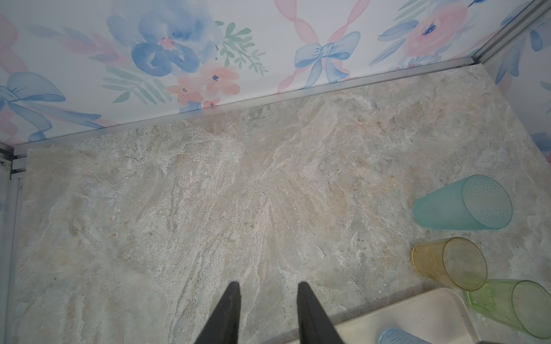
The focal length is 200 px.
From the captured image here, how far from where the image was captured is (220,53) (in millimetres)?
365

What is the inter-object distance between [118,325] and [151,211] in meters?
0.173

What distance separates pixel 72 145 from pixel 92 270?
0.238 meters

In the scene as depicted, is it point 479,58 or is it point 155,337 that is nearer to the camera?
point 155,337

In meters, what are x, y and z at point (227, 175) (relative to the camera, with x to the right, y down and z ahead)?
(-0.099, 0.007, 0.404)

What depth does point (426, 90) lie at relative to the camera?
0.528 meters

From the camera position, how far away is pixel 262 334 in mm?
323

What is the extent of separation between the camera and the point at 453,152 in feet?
1.561

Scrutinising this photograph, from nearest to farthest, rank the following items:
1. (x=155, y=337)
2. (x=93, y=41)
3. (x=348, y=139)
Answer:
(x=93, y=41) < (x=155, y=337) < (x=348, y=139)

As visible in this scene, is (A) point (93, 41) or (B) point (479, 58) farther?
(B) point (479, 58)

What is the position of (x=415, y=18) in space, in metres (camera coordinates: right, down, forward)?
(0.294, -0.303, 0.433)

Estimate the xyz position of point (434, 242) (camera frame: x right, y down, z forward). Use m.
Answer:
(0.276, 0.115, 0.349)

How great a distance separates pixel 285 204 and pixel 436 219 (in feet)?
0.903

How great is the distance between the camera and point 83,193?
1.203 ft

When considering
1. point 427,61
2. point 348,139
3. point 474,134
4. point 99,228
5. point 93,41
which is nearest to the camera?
point 93,41

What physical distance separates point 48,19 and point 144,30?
0.349 feet

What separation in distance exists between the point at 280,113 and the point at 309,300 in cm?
42.1

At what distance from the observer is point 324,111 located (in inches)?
18.73

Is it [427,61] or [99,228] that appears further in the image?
[427,61]

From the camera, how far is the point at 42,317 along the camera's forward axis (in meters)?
0.302

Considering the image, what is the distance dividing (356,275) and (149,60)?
0.510 metres

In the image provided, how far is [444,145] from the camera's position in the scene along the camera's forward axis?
1.576ft

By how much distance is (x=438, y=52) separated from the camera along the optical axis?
1.831 ft
